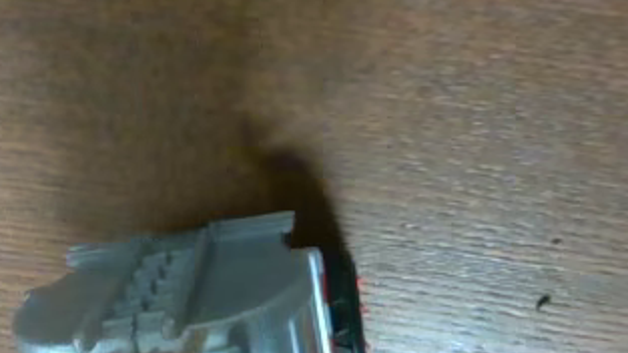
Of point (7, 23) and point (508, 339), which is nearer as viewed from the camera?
point (7, 23)

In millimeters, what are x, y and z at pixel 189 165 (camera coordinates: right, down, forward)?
(-29, -2, 147)

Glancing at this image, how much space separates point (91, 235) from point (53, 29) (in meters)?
0.048

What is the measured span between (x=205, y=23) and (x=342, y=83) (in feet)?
0.104

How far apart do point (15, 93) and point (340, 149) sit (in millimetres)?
74

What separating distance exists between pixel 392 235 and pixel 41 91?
0.282ft

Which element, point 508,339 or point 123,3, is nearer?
point 123,3

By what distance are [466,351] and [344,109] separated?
2.63 inches

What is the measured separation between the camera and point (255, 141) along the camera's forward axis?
0.146m

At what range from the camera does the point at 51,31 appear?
0.455 feet

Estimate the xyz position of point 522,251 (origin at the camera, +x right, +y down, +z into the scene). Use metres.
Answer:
(0.048, 0.018, 0.154)

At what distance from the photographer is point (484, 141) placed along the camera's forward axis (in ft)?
0.482

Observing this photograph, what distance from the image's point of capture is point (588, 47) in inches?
5.60

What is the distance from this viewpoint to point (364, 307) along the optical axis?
157 millimetres

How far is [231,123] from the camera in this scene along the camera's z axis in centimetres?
14.5

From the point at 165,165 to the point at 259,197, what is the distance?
23 millimetres

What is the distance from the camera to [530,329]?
6.26 inches

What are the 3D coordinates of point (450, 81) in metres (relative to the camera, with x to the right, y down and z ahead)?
(0.029, -0.020, 0.143)

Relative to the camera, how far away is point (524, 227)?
0.499 ft

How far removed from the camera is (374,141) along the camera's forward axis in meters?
0.146
